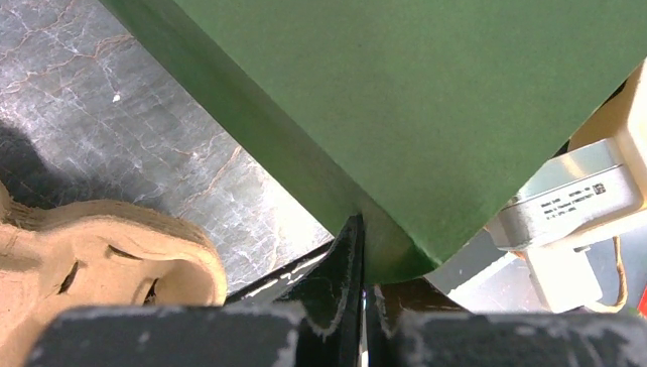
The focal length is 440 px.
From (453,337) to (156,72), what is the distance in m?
0.288

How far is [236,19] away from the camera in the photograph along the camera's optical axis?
3.84 inches

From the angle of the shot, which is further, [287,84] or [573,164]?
[573,164]

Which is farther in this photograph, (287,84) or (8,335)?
(8,335)

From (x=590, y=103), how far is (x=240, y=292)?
0.970 feet

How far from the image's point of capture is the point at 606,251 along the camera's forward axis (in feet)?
1.908

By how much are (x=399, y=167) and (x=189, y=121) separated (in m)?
0.231

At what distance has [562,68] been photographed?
0.331ft

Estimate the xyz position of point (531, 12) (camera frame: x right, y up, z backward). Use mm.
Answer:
(51, 42, -101)

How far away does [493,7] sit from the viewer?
0.100 m

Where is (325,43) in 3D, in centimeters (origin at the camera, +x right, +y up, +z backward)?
(0.1, 3.2, -9.8)

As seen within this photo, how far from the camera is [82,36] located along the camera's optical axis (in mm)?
263

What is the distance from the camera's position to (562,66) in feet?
0.331

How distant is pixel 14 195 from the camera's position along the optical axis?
0.268 meters

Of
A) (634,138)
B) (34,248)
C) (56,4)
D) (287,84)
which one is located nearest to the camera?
(287,84)

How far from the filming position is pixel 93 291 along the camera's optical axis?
0.881 feet

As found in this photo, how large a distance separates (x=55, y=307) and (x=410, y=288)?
24.8cm

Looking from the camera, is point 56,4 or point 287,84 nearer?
point 287,84

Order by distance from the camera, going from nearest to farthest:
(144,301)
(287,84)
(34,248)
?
(287,84), (34,248), (144,301)

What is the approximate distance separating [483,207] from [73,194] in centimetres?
26.2

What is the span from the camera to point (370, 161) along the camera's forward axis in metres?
0.097

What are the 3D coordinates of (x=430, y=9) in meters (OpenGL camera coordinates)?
(0.025, 0.041, -0.099)

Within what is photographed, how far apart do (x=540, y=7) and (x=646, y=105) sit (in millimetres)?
54
